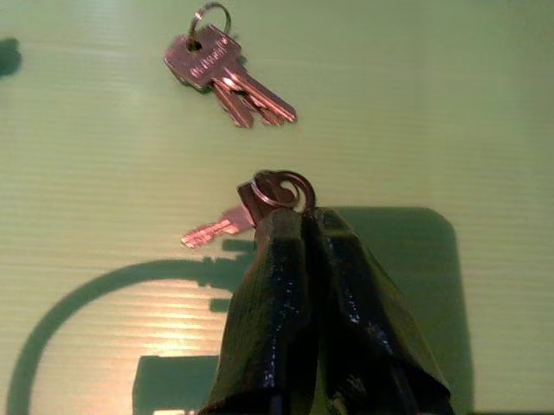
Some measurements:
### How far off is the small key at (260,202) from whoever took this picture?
Depth: 4.4 inches.

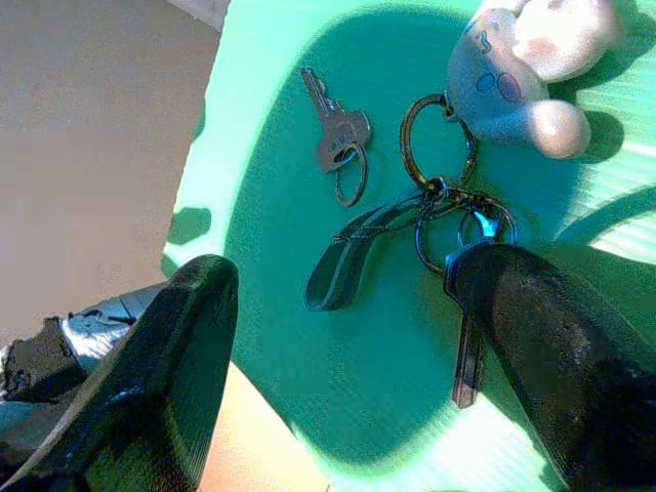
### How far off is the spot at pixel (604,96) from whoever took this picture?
Depth: 3.8 inches.

